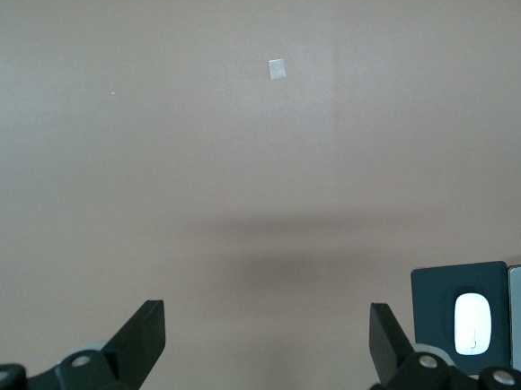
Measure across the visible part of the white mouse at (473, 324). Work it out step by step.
Real size ≈ 5.9 cm
Opposite edges: (454, 324), (490, 324)
Apparent size = 490 − 454 = 36 px
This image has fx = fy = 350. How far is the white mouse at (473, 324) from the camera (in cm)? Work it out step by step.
Depth = focal length × real size / apparent size = 350 × 5.9 / 36 = 57.4 cm
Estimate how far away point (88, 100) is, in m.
0.584
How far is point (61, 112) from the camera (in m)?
0.589
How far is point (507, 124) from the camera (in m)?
0.556
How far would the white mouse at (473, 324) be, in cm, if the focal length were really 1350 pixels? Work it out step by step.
Depth = focal length × real size / apparent size = 1350 × 5.9 / 36 = 221.3 cm
